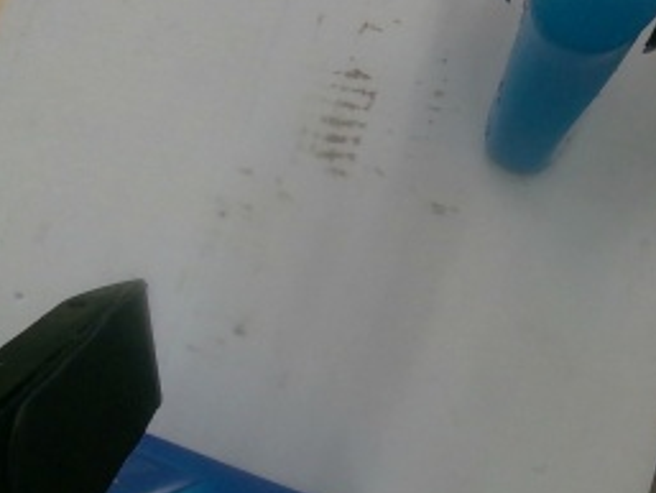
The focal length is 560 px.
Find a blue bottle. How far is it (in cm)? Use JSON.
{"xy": [588, 14], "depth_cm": 19.0}
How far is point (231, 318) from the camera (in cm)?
34.8
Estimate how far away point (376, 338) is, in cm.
33.7
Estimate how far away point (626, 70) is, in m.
0.34
